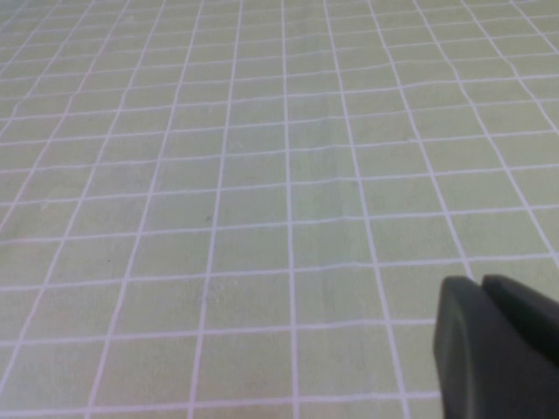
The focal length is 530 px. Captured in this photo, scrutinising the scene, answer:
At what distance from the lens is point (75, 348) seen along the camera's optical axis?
28.2 centimetres

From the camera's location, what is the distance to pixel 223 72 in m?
0.502

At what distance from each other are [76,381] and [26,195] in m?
0.175

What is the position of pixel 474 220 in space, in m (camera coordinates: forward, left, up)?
(0.322, -0.119, 0.000)

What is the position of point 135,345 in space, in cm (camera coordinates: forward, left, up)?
(28.0, 7.4, -6.5)

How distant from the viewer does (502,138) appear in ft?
1.245

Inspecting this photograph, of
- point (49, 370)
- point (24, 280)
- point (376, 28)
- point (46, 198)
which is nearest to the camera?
point (49, 370)

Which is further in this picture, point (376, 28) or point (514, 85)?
point (376, 28)

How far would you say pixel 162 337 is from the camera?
0.281 metres

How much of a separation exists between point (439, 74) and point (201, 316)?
0.302m

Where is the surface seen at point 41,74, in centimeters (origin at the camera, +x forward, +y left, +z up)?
(53.4, 23.6, 14.6)

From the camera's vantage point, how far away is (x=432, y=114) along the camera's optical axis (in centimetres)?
41.1

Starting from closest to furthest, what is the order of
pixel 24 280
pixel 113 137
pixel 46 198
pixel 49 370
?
pixel 49 370 < pixel 24 280 < pixel 46 198 < pixel 113 137

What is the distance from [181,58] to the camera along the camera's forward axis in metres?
0.533

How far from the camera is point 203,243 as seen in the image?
1.087 feet

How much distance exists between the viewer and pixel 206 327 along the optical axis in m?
0.284

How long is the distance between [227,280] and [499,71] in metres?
0.304

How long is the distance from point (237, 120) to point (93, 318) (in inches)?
8.12

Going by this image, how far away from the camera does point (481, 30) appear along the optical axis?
509 mm

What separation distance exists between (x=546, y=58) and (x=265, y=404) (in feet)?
1.265

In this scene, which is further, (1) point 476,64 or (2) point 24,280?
(1) point 476,64

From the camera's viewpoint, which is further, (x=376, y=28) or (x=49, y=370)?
(x=376, y=28)

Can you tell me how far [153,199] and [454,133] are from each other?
222 millimetres
